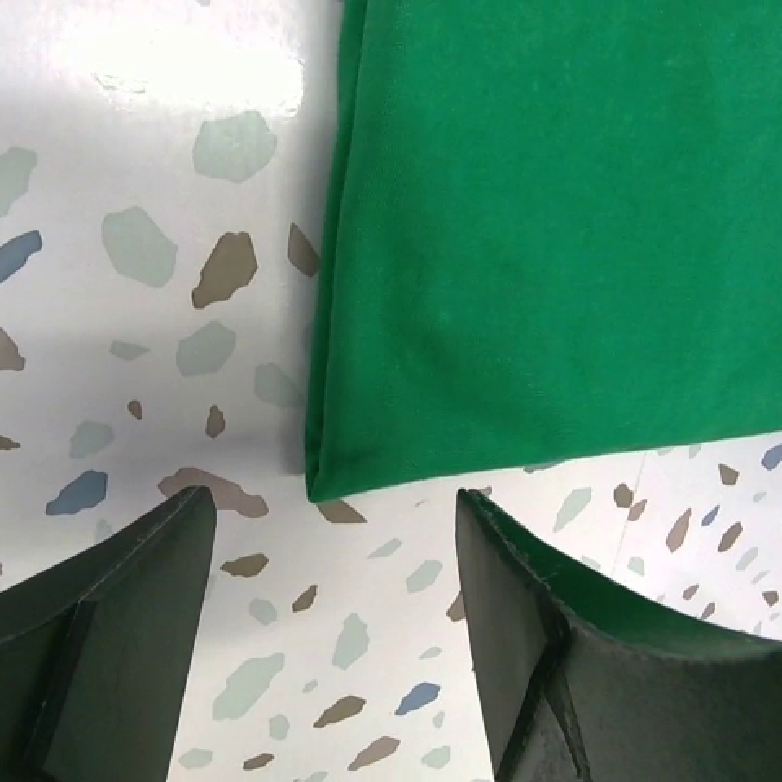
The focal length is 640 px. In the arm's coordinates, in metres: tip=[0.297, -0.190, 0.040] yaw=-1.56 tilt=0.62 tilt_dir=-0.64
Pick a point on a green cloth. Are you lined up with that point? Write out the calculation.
Green cloth: at (601, 227)
Going straight down, the gripper lands at: (291, 448)
Offset right in the image ~ 0.087 m
Offset up in the image ~ 0.058 m
Image right, in the arm's axes = (cos(yaw), sin(yaw)) = (cos(-1.56), sin(-1.56)) = (0.011, -1.000)
Image up, in the arm's axes = (-sin(yaw), cos(yaw)) = (1.000, 0.011)
Move = offset right * image right + offset up * image up = 0.087 * (0.011, -1.000) + 0.058 * (1.000, 0.011) = (0.059, -0.086) m
Target = tip + move = (0.297, -0.190) + (0.059, -0.086) = (0.356, -0.276) m
Length of the move = sqrt(0.059**2 + (-0.086)**2) = 0.104 m
Lined up (within 0.02 m)? 0.104 >= 0.02, so no
